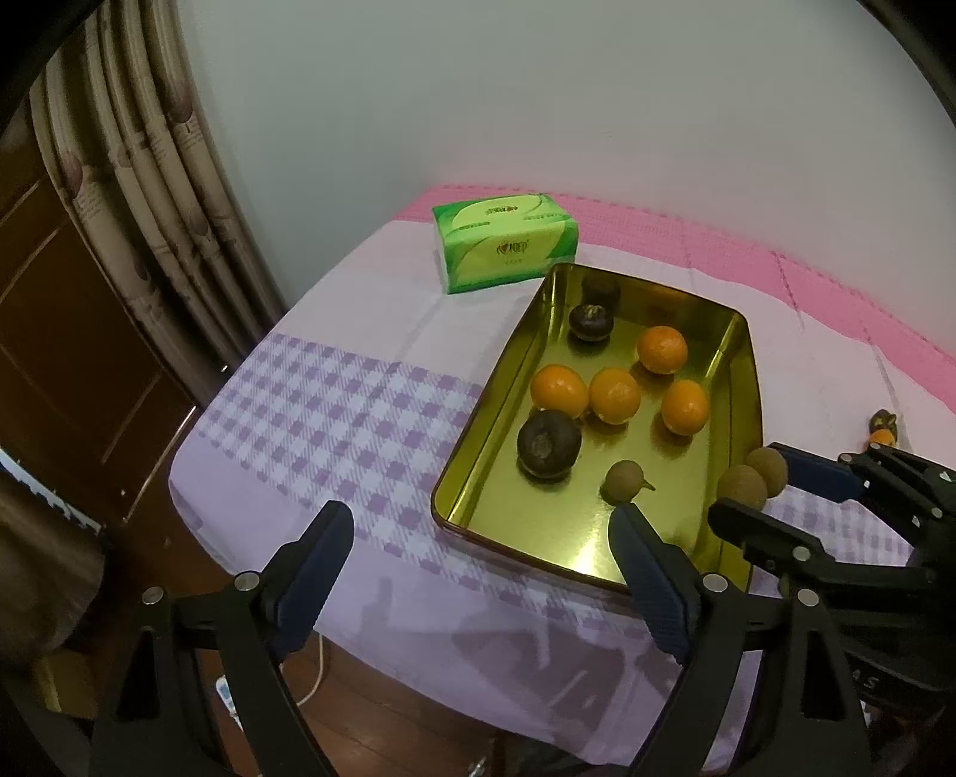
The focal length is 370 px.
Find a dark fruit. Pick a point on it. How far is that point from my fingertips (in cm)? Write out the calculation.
Where the fingertips would meet: at (479, 500), depth: about 13.1 cm
Dark fruit: at (549, 438), depth: about 21.8 cm
Ahead = object depth - fingertip depth = 21.8 - 13.1 = 8.7 cm
Right of the fingertips: about 4.2 cm
Down from the fingertips: about -1.4 cm
Total distance = sqrt(ahead^2 + right^2 + down^2) = sqrt(8.7^2 + 4.2^2 + (-1.4)^2) = 9.8 cm
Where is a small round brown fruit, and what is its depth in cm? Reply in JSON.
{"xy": [768, 462], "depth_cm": 12.7}
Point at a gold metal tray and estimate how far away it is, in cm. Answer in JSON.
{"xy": [552, 527], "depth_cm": 21.3}
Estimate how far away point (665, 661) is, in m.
0.154
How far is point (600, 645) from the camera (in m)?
0.168
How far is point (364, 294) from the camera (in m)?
0.372
